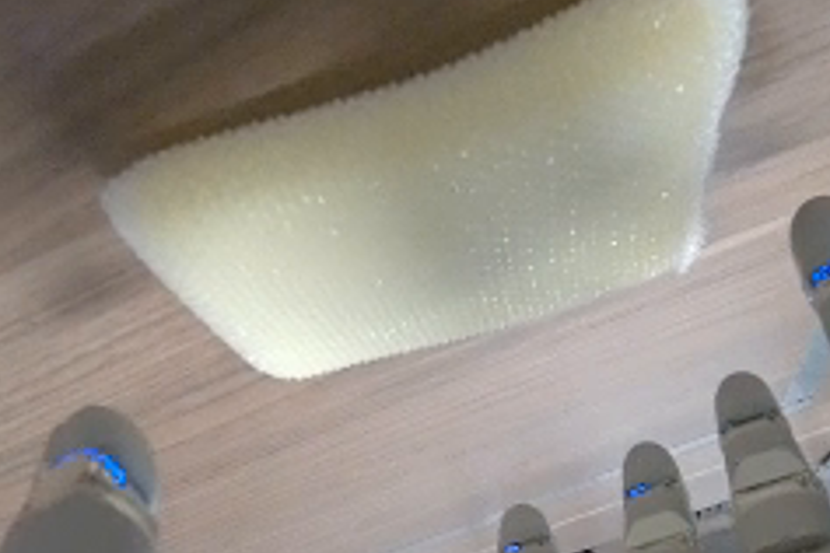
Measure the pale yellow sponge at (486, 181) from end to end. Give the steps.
Real span ≈ 10.6 cm
Edge pixels: (194, 307), (735, 75)
Apparent span = √((735 - 194)² + (307 - 75)²) = 589 px
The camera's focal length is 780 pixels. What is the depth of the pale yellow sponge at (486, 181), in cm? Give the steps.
Distance from the camera = focal length · real span / apparent span = 780 · 10.6 / 589 = 14.0 cm
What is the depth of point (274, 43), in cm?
11.9
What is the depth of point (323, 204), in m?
0.133
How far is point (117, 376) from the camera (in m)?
0.194
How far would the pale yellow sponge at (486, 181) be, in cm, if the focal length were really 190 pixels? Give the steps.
Distance from the camera = focal length · real span / apparent span = 190 · 10.6 / 589 = 3.4 cm
